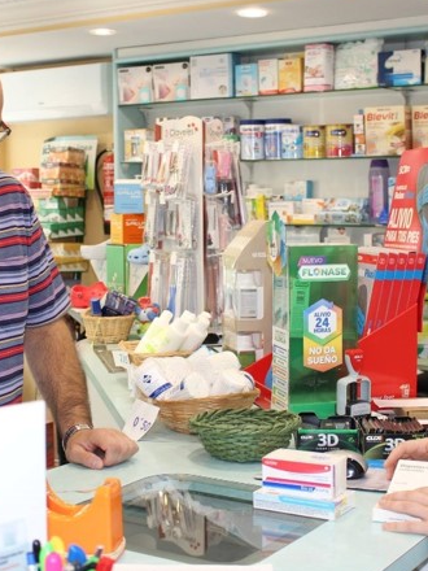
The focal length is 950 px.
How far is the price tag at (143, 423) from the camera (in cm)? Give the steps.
Endpoints: (149, 402), (133, 440)
Real span ≈ 10.6 cm
Span in pixels = √((149 − 133)² + (440 − 402)²) = 41 px
Distance = focal length × real span ÷ span in pixels = 950 × 10.6 ÷ 41 = 245.6 cm
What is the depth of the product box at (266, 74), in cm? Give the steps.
Endpoints: (268, 59), (269, 94)
Real span ≈ 24.4 cm
Span in pixels = √((269 − 268)² + (94 − 59)²) = 35 px
Distance = focal length × real span ÷ span in pixels = 950 × 24.4 ÷ 35 = 662.3 cm
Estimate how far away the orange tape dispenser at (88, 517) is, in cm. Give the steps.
Endpoints: (114, 477), (114, 557)
Real span ≈ 12.8 cm
Span in pixels = 557 − 477 = 80 px
Distance = focal length × real span ÷ span in pixels = 950 × 12.8 ÷ 80 = 152.0 cm
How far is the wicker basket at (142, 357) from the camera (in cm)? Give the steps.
Endpoints: (119, 343), (187, 356)
Real span ≈ 22.0 cm
Span in pixels = √((187 − 119)² + (356 − 343)²) = 69 px
Distance = focal length × real span ÷ span in pixels = 950 × 22.0 ÷ 69 = 302.9 cm
